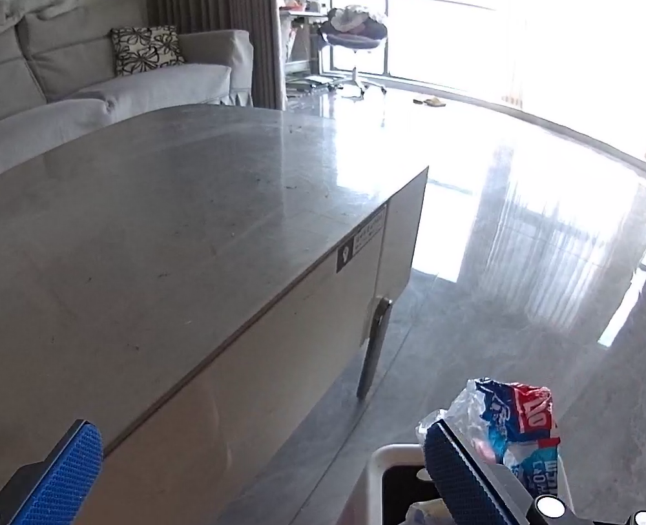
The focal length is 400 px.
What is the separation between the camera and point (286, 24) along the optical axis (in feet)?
9.630

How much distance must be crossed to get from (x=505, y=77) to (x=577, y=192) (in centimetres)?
190.4

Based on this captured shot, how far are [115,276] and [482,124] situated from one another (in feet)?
9.669

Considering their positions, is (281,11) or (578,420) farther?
(281,11)

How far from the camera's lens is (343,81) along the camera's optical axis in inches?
131.15

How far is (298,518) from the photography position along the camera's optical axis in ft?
1.631

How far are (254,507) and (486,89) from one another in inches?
149.45

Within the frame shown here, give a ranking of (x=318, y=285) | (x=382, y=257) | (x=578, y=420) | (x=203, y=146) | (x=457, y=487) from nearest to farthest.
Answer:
(x=457, y=487)
(x=318, y=285)
(x=382, y=257)
(x=203, y=146)
(x=578, y=420)

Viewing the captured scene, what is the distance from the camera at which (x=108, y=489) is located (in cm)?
17.9

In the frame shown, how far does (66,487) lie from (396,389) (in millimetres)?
702

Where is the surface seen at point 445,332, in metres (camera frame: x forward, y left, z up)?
(0.859, -0.279, -0.149)

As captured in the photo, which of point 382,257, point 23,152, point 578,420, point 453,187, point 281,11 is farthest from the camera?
point 281,11

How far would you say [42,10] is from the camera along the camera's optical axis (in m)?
1.329

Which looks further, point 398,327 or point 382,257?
point 398,327

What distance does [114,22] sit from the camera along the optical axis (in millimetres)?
1760

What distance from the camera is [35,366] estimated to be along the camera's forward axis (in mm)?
211

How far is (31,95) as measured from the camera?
1408 millimetres

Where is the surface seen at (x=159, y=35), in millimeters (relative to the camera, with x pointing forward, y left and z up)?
(1821, 835, 1302)

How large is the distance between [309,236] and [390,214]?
0.475 feet

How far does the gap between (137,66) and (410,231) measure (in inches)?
73.04

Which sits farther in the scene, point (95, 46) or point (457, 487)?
point (95, 46)

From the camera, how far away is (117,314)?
10.22 inches

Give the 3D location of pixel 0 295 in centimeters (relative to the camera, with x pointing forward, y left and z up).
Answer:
(27.0, 28.5, -2.0)
